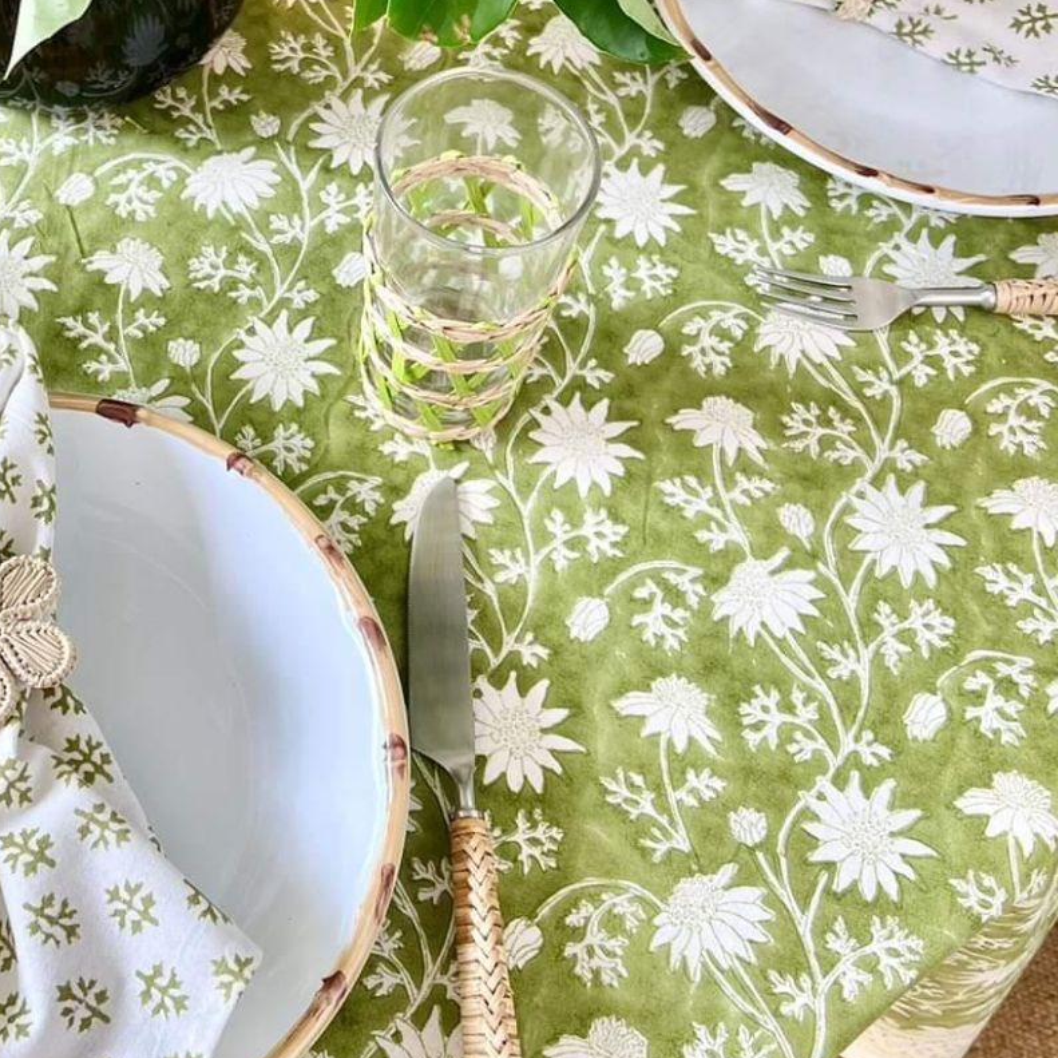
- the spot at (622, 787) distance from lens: 71.4 cm
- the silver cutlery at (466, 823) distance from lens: 69.0 cm
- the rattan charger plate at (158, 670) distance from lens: 70.8 cm
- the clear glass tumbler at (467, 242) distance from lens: 76.9 cm
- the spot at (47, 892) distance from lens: 63.4 cm
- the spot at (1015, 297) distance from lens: 78.3 cm
